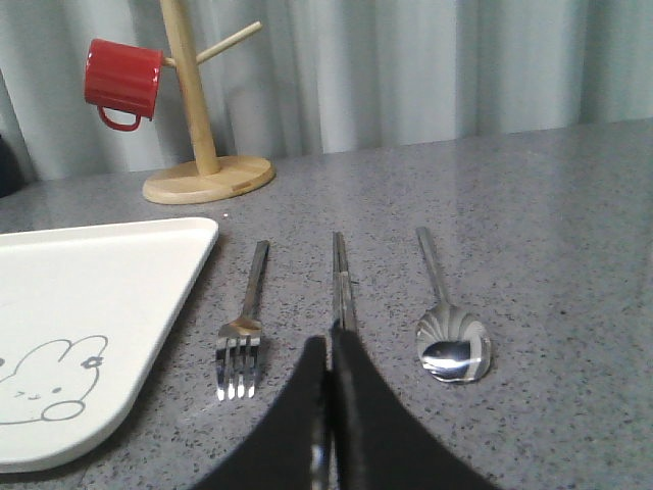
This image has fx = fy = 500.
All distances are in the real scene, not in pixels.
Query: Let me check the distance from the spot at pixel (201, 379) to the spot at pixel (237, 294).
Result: Looks like 3.4 inches.
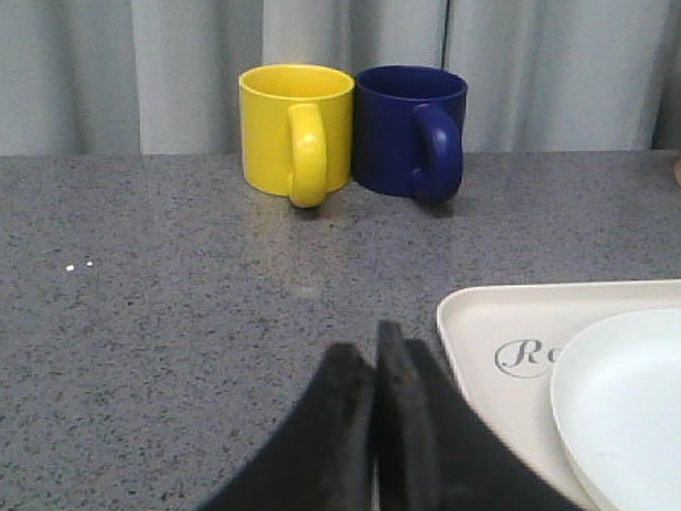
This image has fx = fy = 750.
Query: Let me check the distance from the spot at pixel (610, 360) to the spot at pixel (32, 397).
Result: Looks like 11.6 inches.
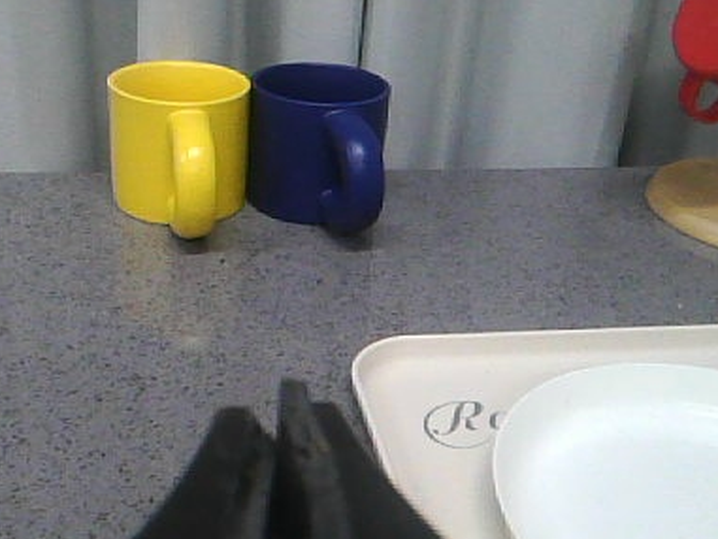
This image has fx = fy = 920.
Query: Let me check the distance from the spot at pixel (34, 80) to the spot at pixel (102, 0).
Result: Looks like 2.8 inches.
